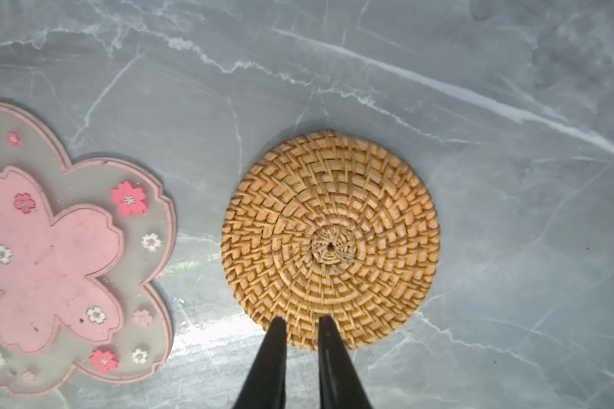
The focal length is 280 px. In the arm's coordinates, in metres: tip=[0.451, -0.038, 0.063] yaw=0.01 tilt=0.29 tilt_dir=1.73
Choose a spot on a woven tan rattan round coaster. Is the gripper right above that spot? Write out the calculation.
Woven tan rattan round coaster: pixel (331, 241)
Where the gripper would land: (302, 264)
Offset right in the image ≈ 0.014 m
Offset up in the image ≈ 0.012 m
Image right, in the arm's axes = (cos(yaw), sin(yaw)) = (cos(0.01), sin(0.01)) = (1.000, 0.010)
Image up, in the arm's axes = (-sin(yaw), cos(yaw)) = (-0.010, 1.000)
Move = offset right · image right + offset up · image up = 0.014 · (1.000, 0.010) + 0.012 · (-0.010, 1.000) = (0.014, 0.012) m
New position = tip + move = (0.451, -0.038) + (0.014, 0.012) = (0.465, -0.026) m
Distance to move = √(0.014² + 0.012²) = 0.018 m
Lined up (within 0.02 m)? 0.018 < 0.02, so yes
